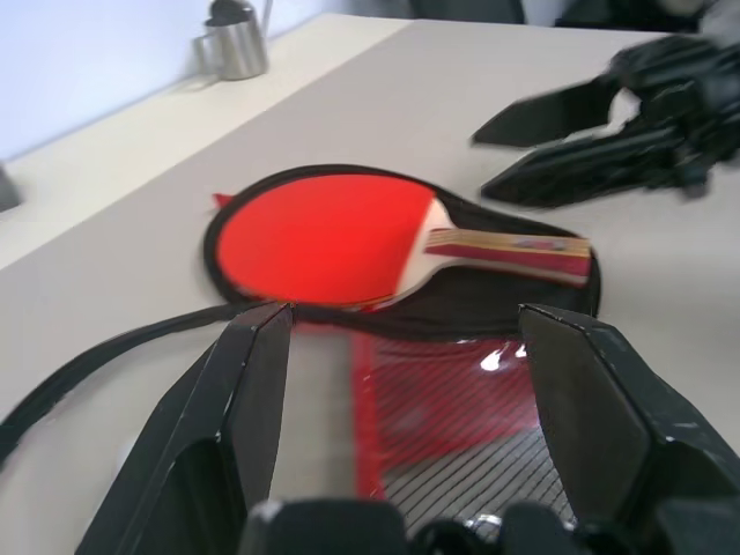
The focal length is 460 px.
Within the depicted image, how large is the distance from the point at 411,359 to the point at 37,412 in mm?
204

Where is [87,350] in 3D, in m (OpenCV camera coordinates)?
(-0.167, 0.039, 0.268)

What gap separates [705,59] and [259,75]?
1.862 ft

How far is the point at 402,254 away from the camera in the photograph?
30.0 centimetres

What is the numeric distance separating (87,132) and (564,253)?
1.917 feet

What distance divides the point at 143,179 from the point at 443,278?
12.93 inches

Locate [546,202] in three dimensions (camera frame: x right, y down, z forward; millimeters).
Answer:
(99, -46, 252)

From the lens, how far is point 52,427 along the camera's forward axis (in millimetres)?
243

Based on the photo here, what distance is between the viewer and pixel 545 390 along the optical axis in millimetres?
91

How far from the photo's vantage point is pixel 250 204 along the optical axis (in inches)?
14.39

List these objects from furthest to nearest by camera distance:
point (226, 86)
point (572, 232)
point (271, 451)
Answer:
1. point (226, 86)
2. point (572, 232)
3. point (271, 451)

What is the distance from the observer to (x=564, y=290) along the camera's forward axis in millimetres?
267

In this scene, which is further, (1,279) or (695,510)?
(1,279)

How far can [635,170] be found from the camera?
217 mm

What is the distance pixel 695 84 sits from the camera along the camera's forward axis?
7.86 inches

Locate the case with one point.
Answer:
(509, 310)

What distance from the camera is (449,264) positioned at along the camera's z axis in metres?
0.291

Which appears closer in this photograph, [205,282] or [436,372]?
[436,372]
